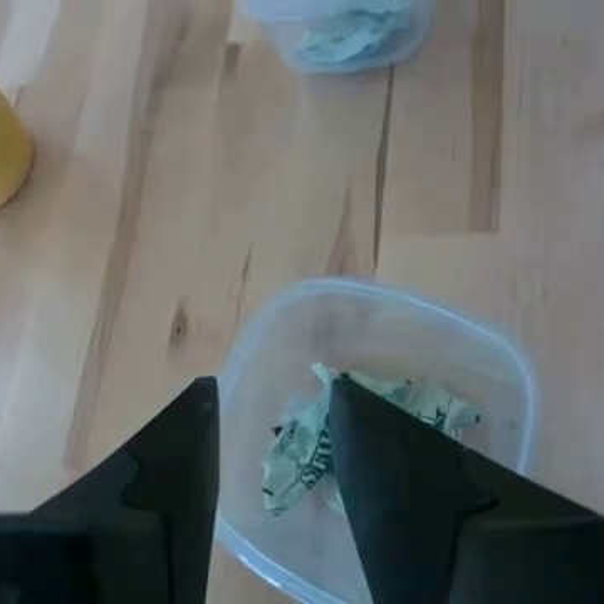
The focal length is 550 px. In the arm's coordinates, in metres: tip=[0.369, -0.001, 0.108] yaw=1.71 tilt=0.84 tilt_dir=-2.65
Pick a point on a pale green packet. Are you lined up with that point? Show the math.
Pale green packet: at (297, 463)
Where the gripper would land if lowered straight down: (355, 468)
Offset right in the image ~ -0.019 m
Offset up in the image ~ 0.002 m
Image right, in the arm's axes = (cos(yaw), sin(yaw)) = (cos(1.71), sin(1.71)) = (-0.139, 0.990)
Image up, in the arm's axes = (-sin(yaw), cos(yaw)) = (-0.990, -0.139)
Move = offset right * image right + offset up * image up = -0.019 * (-0.139, 0.990) + 0.002 * (-0.990, -0.139) = (0.001, -0.019) m
New position = tip + move = (0.369, -0.001) + (0.001, -0.019) = (0.370, -0.020) m
Length of the move = sqrt(0.001**2 + (-0.019)**2) = 0.019 m
Lined up (within 0.02 m)? 0.019 < 0.02, so yes
